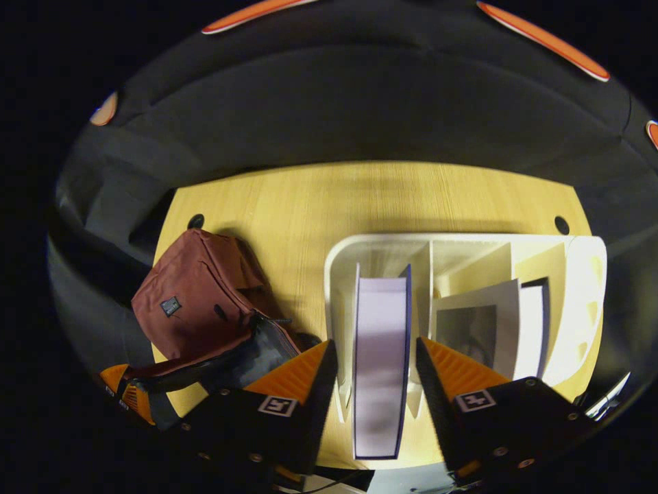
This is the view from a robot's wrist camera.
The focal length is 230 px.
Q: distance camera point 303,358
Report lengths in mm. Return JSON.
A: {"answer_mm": 121}
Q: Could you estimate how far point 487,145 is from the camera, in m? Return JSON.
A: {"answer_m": 0.259}
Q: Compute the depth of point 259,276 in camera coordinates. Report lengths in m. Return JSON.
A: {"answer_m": 0.385}
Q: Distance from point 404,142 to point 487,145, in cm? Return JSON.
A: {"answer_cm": 14.7}
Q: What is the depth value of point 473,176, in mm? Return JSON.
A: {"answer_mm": 362}
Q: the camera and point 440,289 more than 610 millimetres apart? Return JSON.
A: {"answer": false}
